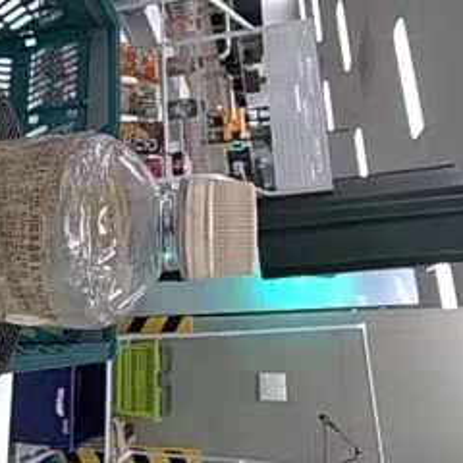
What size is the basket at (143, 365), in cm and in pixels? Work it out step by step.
Real span ~ 30.8 cm
Opposite edges: (142, 344), (142, 417)
Span in pixels = 417 - 344 = 73 px
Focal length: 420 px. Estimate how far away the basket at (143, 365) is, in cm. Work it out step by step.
Depth = focal length * real span / span in pixels = 420 * 30.8 / 73 = 177.2 cm
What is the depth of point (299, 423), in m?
1.93
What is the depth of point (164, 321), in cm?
221.4
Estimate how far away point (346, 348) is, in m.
1.96
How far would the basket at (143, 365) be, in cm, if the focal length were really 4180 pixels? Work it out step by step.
Depth = focal length * real span / span in pixels = 4180 * 30.8 / 73 = 1763.6 cm
